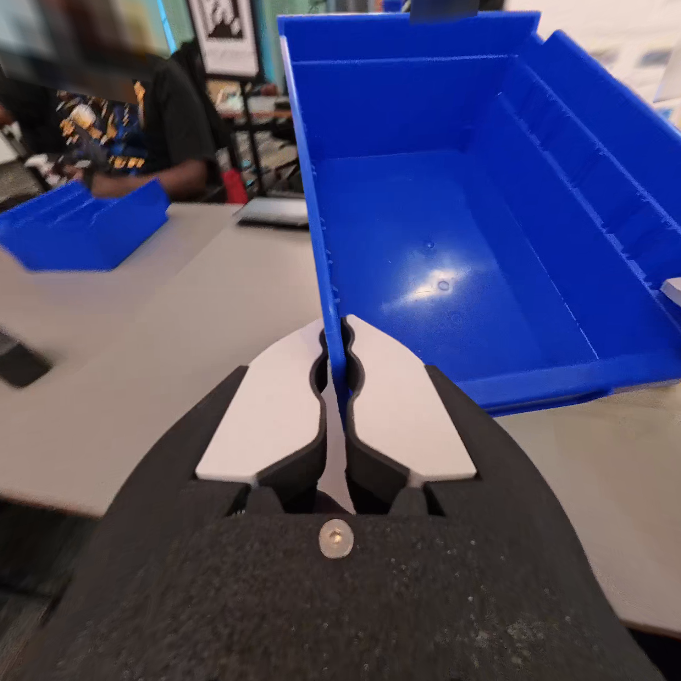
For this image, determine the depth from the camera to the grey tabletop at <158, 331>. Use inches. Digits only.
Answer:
16.9
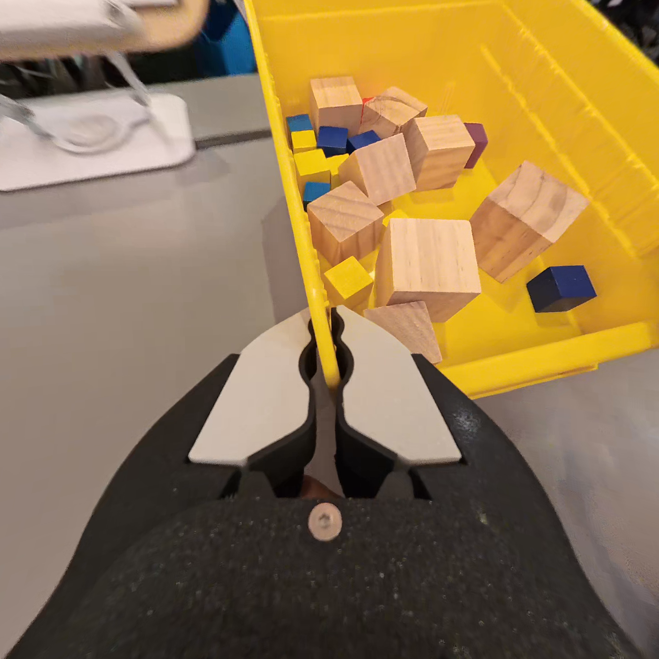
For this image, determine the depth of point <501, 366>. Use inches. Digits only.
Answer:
5.6
